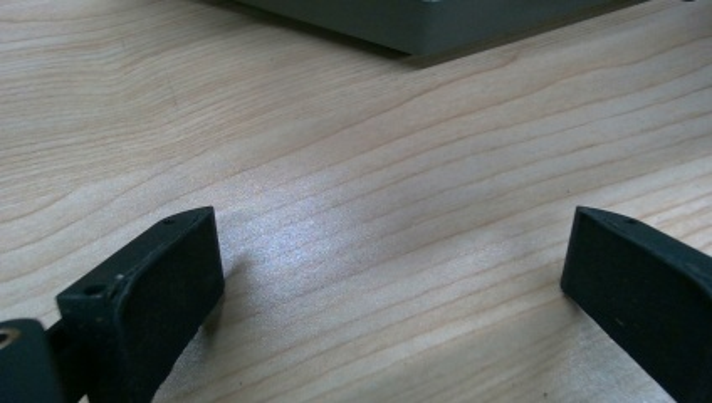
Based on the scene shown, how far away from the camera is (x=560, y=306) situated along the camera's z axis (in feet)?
0.40

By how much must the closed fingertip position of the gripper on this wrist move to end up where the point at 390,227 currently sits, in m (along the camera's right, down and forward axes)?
(0.003, 0.002, 0.021)

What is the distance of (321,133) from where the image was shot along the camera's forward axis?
15.4cm

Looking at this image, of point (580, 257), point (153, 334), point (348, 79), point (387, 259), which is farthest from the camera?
point (348, 79)

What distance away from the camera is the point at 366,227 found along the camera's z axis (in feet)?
0.44

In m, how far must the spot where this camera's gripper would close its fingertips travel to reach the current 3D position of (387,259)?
0.02

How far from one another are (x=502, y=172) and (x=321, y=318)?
8.9 cm

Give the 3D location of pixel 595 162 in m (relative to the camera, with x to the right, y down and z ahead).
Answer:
(0.097, -0.016, 0.147)

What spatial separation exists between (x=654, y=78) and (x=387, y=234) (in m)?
0.15

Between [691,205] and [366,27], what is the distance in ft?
0.49

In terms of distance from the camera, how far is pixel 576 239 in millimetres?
91

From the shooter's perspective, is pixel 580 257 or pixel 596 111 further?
pixel 596 111

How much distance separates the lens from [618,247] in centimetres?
7.7

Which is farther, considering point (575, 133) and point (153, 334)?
point (575, 133)

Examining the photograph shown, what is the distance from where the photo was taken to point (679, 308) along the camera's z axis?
0.06 metres

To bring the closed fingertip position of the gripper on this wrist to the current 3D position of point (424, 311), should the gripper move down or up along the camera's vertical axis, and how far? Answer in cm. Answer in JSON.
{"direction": "down", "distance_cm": 2.9}

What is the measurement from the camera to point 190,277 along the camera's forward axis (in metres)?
0.08

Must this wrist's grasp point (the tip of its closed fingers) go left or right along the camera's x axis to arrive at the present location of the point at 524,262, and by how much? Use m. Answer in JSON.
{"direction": "right", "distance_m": 0.050}

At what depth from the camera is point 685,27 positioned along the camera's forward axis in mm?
182

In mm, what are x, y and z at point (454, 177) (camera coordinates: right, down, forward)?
(39, -10, 144)

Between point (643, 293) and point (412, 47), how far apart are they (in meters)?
0.13

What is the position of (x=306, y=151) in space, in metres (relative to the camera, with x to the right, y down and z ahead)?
(-0.020, -0.021, 0.150)

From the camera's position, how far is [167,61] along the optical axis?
0.17 m

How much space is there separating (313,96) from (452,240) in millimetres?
88

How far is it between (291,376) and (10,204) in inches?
5.07

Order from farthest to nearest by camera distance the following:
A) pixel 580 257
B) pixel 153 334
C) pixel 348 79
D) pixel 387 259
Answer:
pixel 348 79, pixel 387 259, pixel 580 257, pixel 153 334
